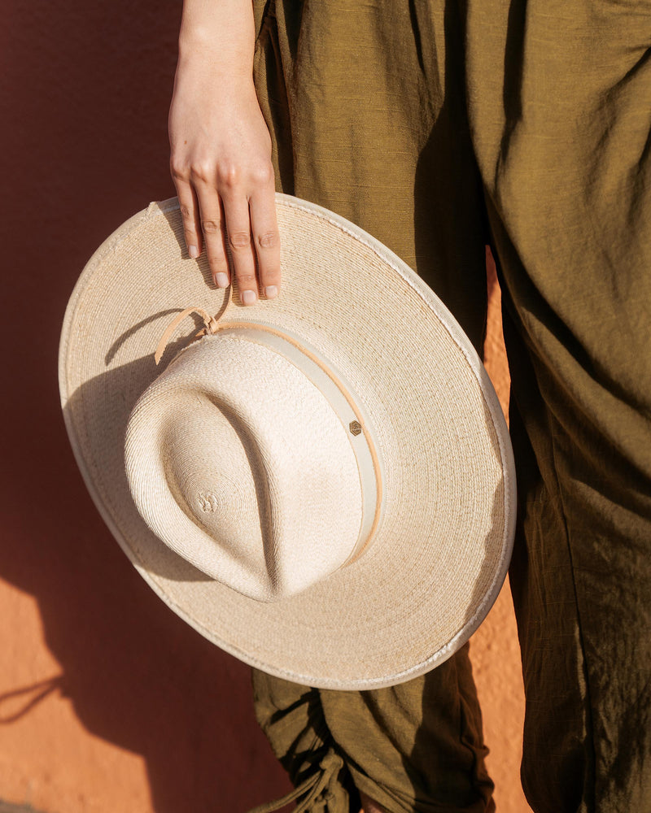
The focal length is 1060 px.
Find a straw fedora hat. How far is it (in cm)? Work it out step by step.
Position in the image: (291, 450)
Edge pixels: (104, 243), (466, 637)
Span in pixels = √((466 - 104)² + (637 - 243)²) = 535 px
Real span ≈ 36.0 cm
Depth = focal length · real span / span in pixels = 1060 · 36.0 / 535 = 71.3 cm
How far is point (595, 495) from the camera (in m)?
0.633
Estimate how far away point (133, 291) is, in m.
0.767
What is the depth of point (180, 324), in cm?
76.4
